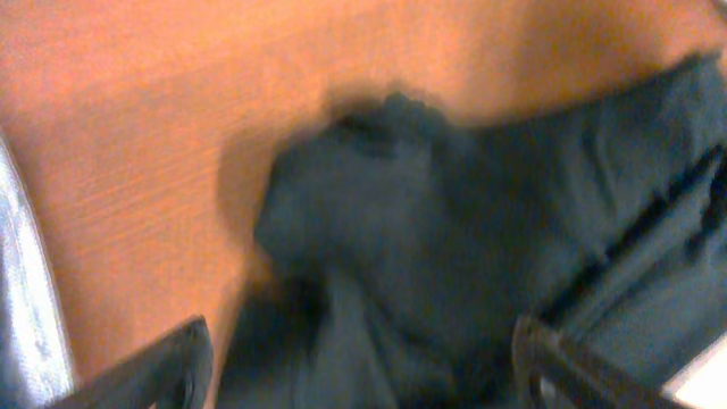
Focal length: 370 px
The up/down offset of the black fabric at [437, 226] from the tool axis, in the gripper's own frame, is 8.0cm down.
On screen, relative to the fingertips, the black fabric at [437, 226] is higher.
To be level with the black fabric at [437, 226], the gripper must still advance 19.9cm.
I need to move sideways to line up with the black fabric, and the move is 6.1cm right.
